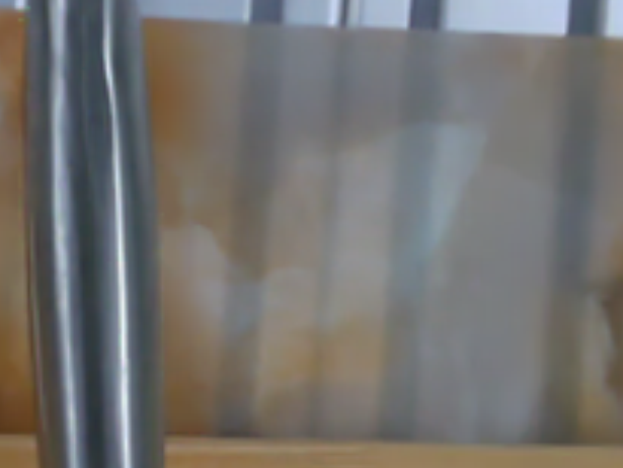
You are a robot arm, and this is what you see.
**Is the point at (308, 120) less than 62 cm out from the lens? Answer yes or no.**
yes

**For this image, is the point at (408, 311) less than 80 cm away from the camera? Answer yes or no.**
yes

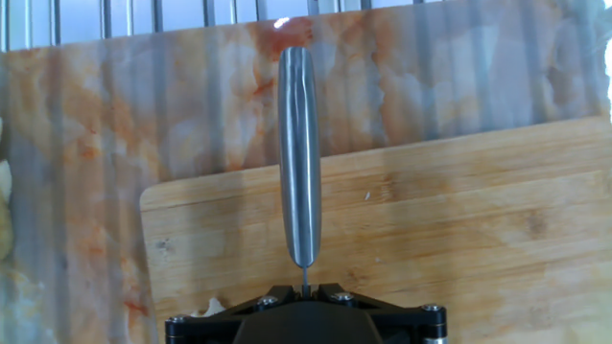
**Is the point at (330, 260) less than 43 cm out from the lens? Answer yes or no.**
yes

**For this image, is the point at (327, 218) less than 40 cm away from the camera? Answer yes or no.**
yes

